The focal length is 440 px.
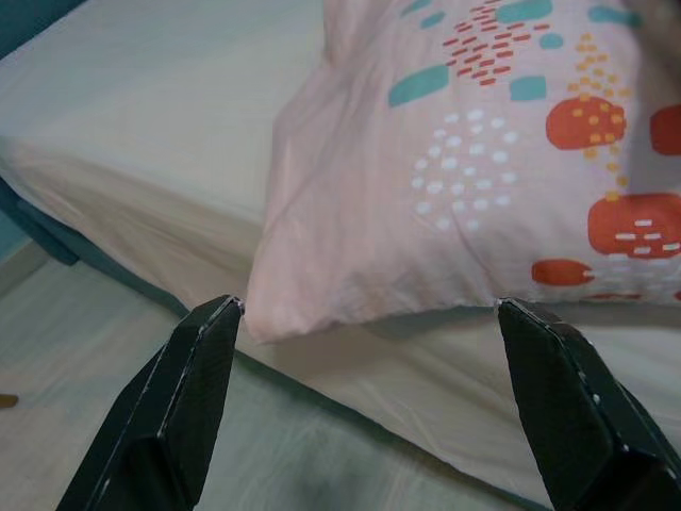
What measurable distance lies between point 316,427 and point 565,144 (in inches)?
22.71

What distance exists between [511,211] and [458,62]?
9.3cm

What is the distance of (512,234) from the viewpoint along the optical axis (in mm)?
213

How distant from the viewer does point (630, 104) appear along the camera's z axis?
0.20 metres

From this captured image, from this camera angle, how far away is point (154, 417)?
0.227 ft

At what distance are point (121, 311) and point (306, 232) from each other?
0.71 meters

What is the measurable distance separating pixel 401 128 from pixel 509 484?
353mm

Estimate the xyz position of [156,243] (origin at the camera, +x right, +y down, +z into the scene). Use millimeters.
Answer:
(-215, -8, 492)

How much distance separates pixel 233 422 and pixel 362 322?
51.5 cm

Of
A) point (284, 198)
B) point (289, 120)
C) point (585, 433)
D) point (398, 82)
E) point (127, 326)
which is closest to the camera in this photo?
point (585, 433)

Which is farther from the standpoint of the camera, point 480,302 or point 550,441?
point 480,302

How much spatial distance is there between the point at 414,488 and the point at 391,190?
508mm

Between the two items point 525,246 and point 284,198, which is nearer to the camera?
point 525,246

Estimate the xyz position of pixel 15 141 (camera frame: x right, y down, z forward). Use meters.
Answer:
(-0.433, -0.142, 0.565)

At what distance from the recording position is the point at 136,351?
0.80m

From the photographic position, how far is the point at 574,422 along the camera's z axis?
3.00 inches

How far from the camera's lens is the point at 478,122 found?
0.22 m

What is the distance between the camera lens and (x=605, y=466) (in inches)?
2.66

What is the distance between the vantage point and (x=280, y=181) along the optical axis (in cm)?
34.9

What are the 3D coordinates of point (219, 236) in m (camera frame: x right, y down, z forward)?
(-0.118, -0.013, 0.406)

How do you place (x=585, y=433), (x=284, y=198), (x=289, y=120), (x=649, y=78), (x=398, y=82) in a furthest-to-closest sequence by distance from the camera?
(x=289, y=120) → (x=284, y=198) → (x=398, y=82) → (x=649, y=78) → (x=585, y=433)

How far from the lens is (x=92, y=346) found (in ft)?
2.67

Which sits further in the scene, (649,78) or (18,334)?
(18,334)
